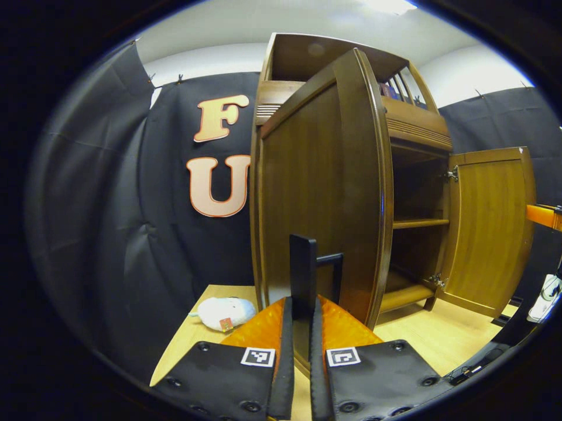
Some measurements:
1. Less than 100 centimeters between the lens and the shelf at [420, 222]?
Yes
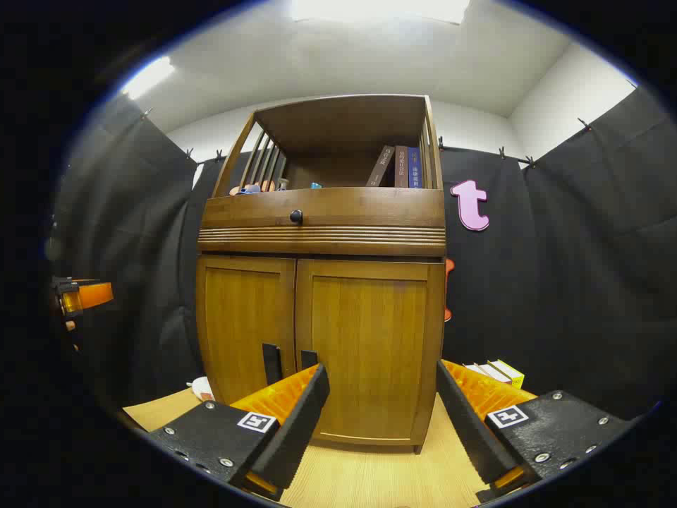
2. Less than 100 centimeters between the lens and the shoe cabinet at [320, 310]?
Yes
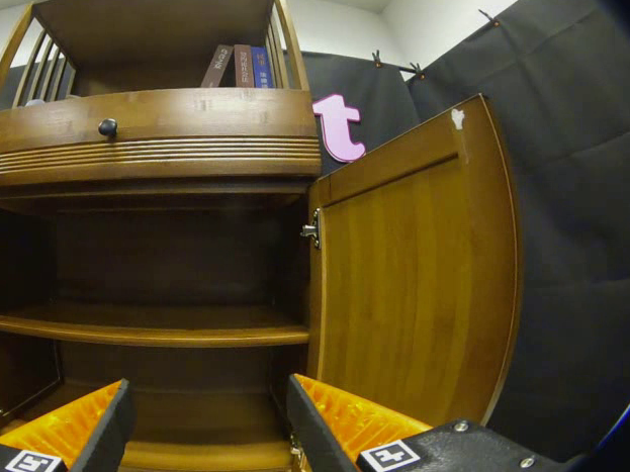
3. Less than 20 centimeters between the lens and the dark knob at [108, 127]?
No
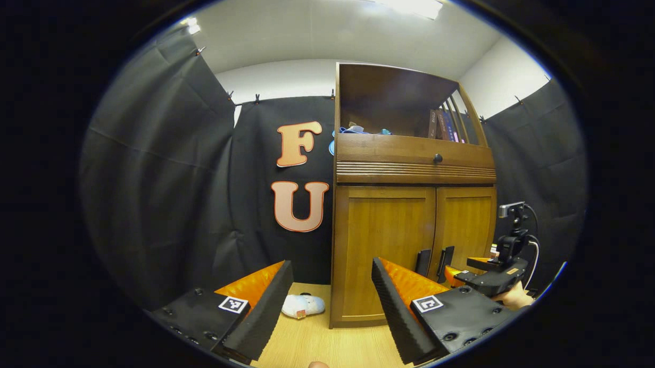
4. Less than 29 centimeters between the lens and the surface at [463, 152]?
No
